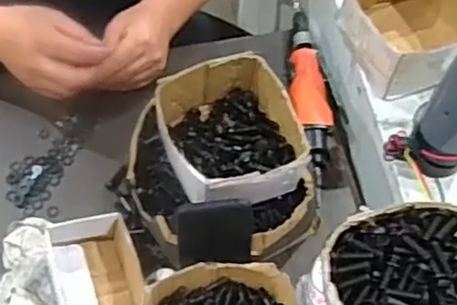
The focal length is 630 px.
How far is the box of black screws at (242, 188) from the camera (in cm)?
72.4
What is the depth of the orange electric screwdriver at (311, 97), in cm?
84.4
